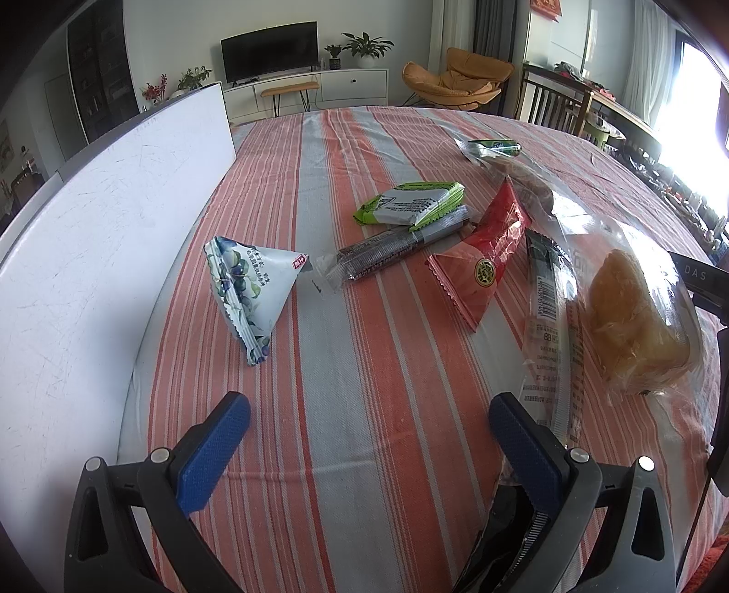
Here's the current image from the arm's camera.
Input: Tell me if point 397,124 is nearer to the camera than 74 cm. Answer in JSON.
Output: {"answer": true}
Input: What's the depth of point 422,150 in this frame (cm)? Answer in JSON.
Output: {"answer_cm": 27.7}
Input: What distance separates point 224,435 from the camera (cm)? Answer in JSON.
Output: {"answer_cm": 8.1}
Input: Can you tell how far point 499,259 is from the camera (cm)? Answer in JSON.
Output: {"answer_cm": 13.5}
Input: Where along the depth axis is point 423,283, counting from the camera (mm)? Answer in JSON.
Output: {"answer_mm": 154}
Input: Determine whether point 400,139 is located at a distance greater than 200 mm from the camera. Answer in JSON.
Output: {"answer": true}
